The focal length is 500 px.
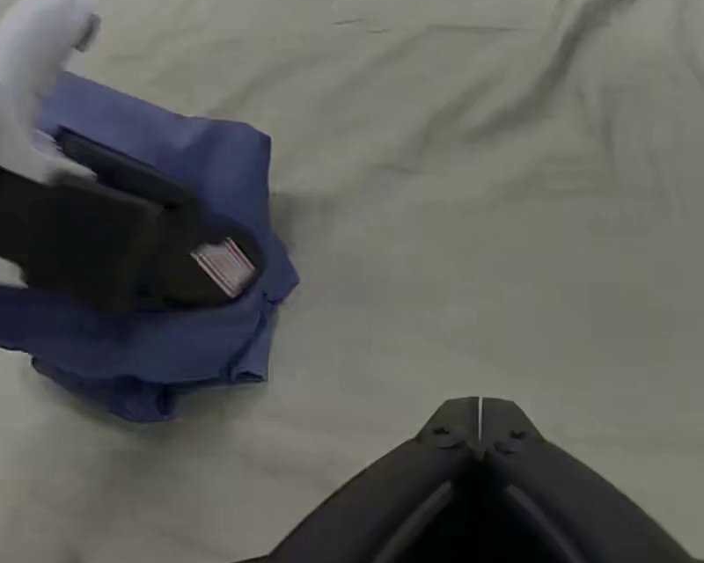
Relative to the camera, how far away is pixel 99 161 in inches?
7.25

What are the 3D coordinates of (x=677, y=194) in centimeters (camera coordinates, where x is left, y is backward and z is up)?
(-15.7, -20.6, 3.9)

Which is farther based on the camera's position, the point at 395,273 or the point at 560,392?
the point at 395,273

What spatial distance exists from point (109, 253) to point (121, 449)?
123mm

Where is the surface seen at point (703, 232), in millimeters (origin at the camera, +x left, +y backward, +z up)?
(-163, -194, 18)

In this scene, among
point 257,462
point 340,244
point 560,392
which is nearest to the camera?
point 560,392

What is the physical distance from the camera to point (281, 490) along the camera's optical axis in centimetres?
20.8

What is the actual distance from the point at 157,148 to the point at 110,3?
410mm

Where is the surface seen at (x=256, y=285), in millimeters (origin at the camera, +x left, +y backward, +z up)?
(44, -231, -3)

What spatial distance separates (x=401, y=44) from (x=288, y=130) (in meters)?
0.096

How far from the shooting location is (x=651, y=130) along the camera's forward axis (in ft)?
0.735

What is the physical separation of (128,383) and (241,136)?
5.05 inches

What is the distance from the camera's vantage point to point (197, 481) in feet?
0.725

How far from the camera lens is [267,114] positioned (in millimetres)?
309

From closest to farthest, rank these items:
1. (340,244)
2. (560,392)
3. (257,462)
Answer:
(560,392), (257,462), (340,244)

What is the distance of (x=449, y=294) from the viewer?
0.222 metres

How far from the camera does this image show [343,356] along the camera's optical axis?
22.4cm

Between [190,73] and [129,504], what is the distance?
297 mm

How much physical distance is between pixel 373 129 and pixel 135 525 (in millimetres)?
246

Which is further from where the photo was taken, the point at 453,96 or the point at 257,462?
the point at 453,96

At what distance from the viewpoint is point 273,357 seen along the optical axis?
23.4 centimetres

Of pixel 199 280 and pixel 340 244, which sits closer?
pixel 199 280

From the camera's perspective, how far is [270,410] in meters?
0.224
